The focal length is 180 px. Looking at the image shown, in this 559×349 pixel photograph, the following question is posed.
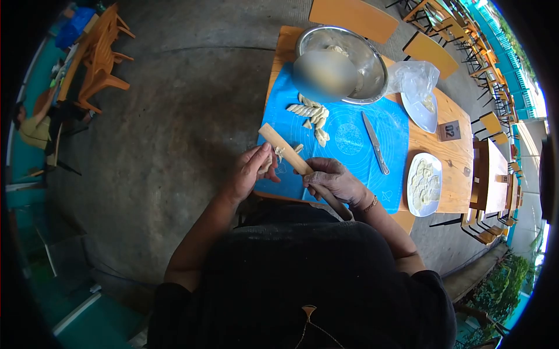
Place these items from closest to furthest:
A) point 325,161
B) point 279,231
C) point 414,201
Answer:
1. point 279,231
2. point 325,161
3. point 414,201

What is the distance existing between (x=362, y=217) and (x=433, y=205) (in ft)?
1.709

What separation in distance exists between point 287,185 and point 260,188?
72mm

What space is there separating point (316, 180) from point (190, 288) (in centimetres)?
26.7

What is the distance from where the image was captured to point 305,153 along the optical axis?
1.578 ft

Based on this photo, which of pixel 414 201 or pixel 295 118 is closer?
pixel 295 118

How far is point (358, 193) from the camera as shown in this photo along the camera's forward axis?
0.984 feet

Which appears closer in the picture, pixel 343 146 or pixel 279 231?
pixel 279 231

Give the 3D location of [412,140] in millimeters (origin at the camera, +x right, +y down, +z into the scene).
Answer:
(487, -142, 518)

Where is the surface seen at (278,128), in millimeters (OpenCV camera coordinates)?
(-5, -136, 473)

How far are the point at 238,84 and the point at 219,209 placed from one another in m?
1.182

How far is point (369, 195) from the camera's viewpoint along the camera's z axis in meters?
0.303

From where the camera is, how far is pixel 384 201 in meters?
0.513

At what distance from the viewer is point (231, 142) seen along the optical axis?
3.946 feet

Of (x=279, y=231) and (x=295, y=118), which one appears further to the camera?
(x=295, y=118)

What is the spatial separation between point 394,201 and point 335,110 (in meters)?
0.360

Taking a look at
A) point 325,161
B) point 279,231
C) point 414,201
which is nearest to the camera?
point 279,231

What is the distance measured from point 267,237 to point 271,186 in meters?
0.243

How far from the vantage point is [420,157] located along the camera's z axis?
50.3 cm

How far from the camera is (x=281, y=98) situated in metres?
0.467

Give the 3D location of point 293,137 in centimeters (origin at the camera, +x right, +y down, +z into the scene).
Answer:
(3.4, -11.2, 47.5)

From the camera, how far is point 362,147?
1.631 feet

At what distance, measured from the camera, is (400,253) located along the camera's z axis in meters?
0.276
